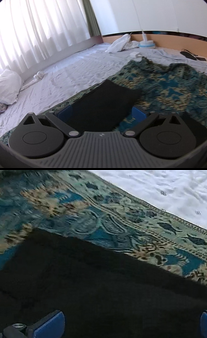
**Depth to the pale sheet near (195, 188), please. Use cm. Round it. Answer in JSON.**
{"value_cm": 48}

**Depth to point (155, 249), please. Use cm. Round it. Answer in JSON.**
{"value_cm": 31}

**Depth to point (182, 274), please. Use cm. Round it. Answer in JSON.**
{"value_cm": 28}

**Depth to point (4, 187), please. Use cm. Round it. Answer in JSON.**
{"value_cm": 38}

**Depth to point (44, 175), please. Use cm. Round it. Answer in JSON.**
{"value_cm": 42}

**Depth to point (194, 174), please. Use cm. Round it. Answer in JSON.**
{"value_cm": 54}

